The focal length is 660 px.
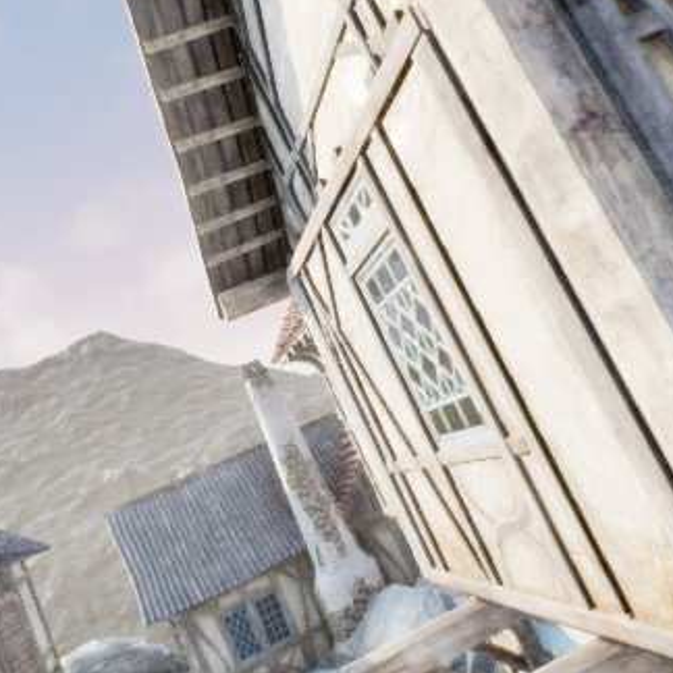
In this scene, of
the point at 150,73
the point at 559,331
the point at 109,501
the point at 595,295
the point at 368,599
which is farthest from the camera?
the point at 109,501

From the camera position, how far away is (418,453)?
5.03 meters

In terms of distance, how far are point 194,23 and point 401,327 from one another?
3.17m

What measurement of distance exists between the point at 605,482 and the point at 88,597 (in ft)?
174

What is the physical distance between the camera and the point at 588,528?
3.35 meters

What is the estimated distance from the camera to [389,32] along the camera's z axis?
355 centimetres

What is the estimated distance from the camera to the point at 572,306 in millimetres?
2778

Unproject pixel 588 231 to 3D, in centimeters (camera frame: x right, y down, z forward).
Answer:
(91, -38, 260)

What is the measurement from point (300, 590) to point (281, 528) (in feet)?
5.46

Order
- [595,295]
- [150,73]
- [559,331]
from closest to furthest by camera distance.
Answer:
[595,295]
[559,331]
[150,73]

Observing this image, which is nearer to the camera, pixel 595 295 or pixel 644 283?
pixel 644 283

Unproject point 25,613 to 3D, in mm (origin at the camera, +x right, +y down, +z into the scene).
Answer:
(-6807, 6058, 13669)

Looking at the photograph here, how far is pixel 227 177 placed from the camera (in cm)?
604

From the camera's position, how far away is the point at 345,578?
16.6 m

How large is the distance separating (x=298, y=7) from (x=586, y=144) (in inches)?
107

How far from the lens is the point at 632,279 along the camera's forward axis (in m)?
2.50

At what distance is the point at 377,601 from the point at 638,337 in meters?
15.1

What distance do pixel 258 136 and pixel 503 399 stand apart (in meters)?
3.64

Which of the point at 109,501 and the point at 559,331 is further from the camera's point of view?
the point at 109,501

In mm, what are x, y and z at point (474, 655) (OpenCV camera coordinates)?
(2607, 6249, 13380)

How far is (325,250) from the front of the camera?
5158mm

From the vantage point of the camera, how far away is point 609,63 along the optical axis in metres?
2.56
